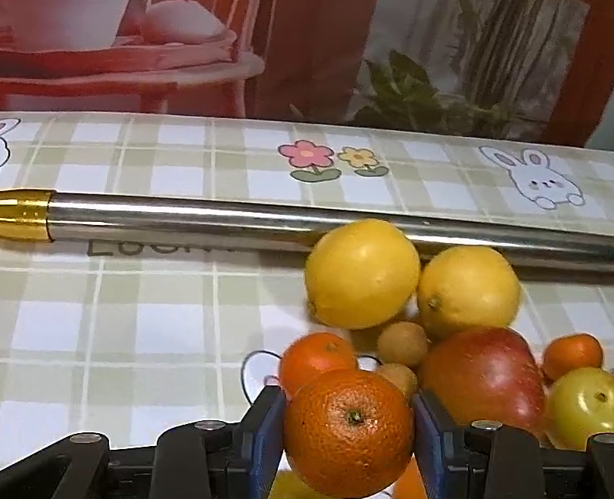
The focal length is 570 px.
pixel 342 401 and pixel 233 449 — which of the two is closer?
pixel 233 449

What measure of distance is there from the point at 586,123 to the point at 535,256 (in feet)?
1.652

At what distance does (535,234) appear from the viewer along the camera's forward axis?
1.147 feet

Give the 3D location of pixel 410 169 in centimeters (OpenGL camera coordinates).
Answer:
(8.0, 6.2, -43.2)

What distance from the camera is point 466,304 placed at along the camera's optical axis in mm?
275

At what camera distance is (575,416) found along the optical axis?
244 mm

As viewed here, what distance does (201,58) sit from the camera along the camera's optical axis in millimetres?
584

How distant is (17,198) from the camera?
29.7 cm

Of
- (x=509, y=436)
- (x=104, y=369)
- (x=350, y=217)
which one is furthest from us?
(x=350, y=217)

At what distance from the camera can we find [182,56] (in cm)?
57.6

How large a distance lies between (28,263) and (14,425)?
0.103 metres

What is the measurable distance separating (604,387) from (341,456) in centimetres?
18.2

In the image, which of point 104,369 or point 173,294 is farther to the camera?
point 173,294

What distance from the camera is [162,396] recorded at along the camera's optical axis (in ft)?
0.841

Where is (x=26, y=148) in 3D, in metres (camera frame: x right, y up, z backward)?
(-0.205, 0.075, -0.375)

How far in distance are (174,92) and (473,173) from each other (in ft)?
1.119

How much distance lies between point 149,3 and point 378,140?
280 millimetres

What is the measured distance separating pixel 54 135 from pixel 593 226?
43.0cm

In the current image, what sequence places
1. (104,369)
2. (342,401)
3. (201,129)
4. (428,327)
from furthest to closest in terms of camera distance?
(201,129) > (428,327) > (104,369) > (342,401)

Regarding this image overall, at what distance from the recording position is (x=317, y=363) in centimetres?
25.1

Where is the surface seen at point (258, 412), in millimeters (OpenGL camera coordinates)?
(-12, -38, -130)

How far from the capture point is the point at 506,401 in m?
0.226

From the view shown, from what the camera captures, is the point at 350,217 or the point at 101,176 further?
the point at 101,176
